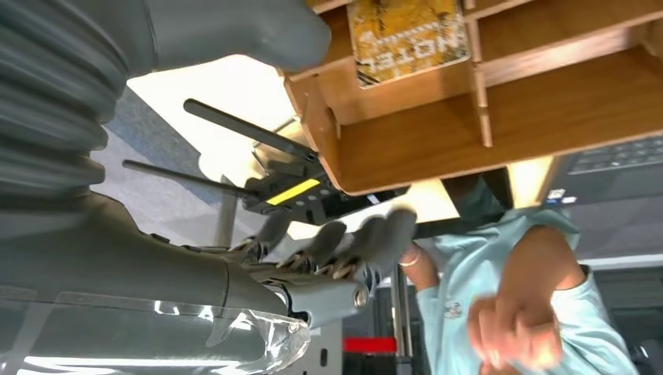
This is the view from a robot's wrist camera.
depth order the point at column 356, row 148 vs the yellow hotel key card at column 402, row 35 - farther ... point at column 356, row 148
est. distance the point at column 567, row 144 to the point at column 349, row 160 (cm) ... 13.2
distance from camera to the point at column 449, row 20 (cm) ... 15.8
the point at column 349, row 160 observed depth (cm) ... 24.4
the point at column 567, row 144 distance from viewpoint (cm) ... 18.6
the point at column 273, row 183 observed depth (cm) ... 38.6
